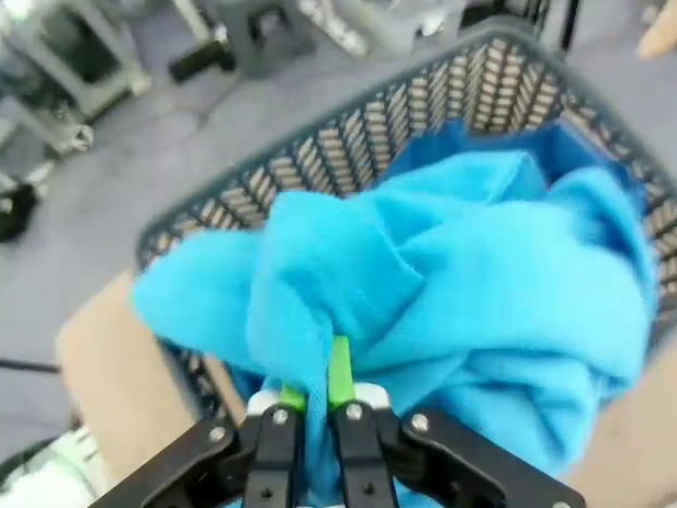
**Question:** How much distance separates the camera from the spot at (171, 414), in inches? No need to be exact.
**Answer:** approximately 12 inches

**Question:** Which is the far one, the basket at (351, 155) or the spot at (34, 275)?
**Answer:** the spot at (34, 275)

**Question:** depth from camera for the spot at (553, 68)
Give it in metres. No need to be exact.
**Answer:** approximately 0.22 metres

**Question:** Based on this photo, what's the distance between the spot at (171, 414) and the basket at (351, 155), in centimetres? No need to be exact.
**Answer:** approximately 26 centimetres

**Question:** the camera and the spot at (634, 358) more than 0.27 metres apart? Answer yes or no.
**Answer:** no

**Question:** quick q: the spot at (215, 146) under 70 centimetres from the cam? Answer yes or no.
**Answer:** no

